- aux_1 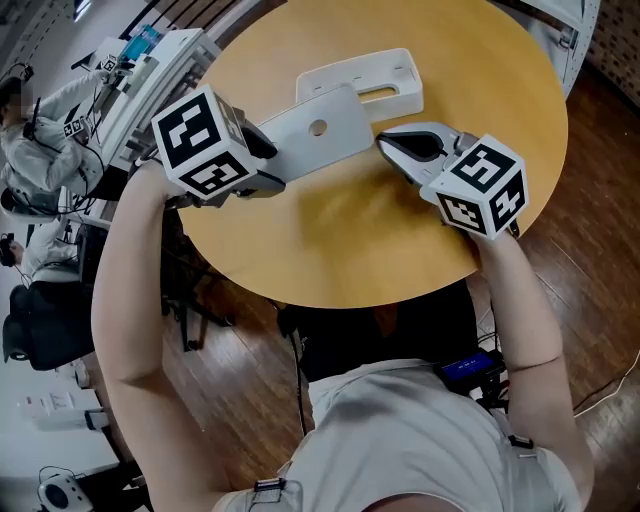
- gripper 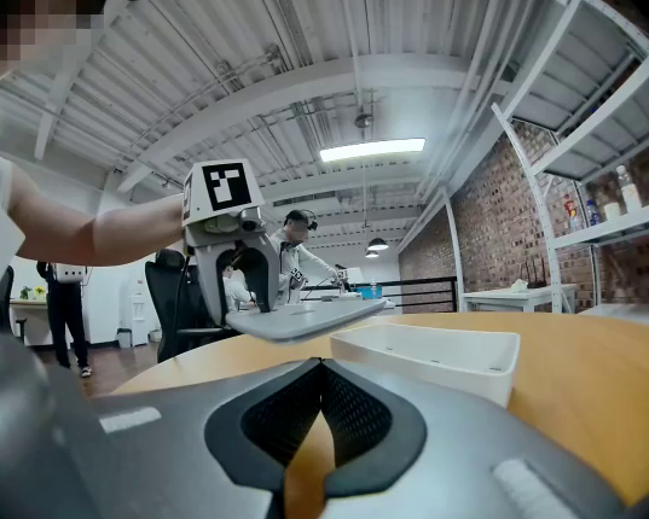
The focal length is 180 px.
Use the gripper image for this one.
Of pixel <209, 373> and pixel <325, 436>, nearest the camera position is pixel <325, 436>.
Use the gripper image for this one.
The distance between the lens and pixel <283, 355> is 383 millimeters.
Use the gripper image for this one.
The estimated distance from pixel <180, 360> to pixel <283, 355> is 254 millimeters.
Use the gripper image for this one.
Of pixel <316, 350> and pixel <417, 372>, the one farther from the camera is pixel <316, 350>.
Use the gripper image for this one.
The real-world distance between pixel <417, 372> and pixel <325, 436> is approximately 114 millimeters.
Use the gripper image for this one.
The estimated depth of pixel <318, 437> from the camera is 134 millimeters.
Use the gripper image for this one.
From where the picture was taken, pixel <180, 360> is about 330 millimeters away.
